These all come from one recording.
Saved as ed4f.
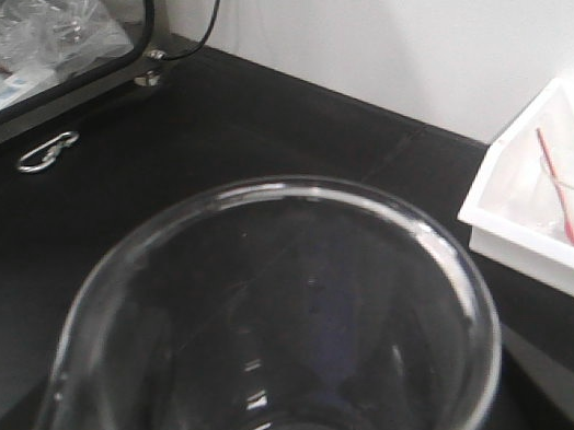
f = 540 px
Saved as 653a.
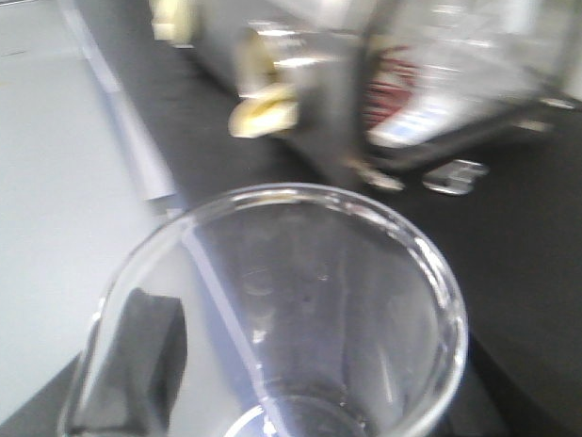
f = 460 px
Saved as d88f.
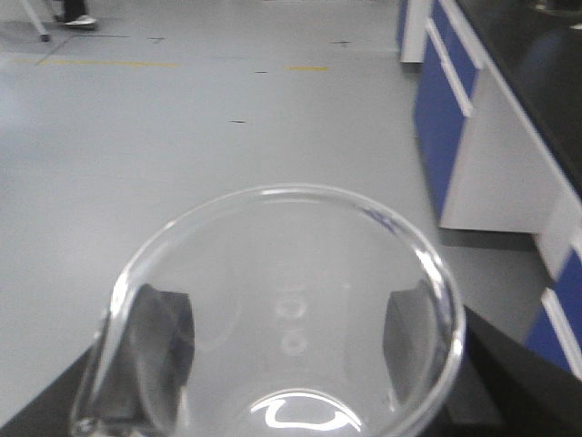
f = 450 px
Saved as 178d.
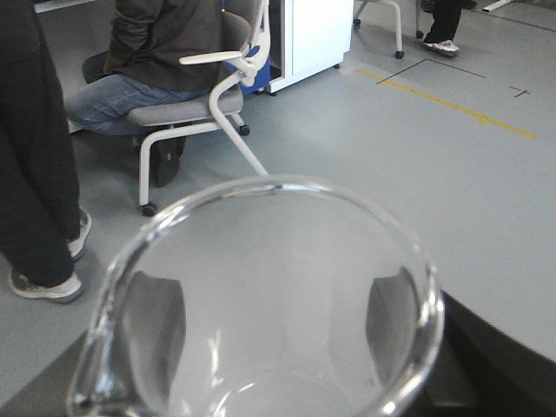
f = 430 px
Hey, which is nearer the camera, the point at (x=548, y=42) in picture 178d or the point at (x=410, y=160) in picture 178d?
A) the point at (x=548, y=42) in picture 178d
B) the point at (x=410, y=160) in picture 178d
B)
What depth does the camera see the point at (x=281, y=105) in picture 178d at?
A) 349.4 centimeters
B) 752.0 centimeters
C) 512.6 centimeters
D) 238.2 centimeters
D)
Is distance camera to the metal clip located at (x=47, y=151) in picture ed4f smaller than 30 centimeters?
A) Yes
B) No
B)
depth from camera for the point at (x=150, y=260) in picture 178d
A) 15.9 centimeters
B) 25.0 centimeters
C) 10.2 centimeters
C)
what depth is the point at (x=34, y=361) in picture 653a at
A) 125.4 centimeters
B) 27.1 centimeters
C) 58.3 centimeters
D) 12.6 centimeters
A)
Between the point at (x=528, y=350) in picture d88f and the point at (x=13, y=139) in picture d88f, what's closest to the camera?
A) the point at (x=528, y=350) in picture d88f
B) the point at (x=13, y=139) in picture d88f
A)
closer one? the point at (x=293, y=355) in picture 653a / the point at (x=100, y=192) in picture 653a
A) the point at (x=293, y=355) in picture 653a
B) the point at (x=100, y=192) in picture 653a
A)
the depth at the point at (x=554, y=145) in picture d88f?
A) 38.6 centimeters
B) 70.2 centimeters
B)
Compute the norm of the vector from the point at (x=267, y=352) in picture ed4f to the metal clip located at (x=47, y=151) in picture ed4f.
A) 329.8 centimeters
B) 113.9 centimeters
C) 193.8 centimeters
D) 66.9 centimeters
D)
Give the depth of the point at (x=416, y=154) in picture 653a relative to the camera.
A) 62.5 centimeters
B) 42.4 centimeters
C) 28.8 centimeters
A)
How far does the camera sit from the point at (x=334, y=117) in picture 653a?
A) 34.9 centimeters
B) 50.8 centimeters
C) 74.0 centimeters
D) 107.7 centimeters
B)
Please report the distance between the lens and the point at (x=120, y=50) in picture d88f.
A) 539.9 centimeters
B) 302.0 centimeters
B)
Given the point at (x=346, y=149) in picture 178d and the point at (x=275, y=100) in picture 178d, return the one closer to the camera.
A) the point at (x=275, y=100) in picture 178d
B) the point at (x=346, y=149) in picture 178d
B)
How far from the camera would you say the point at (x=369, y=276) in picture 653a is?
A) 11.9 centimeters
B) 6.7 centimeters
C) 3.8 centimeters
A)
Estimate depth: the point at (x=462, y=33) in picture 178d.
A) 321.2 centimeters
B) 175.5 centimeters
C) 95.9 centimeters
A)
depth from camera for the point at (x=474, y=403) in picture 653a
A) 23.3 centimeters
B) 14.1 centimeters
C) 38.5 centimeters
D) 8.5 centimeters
D)
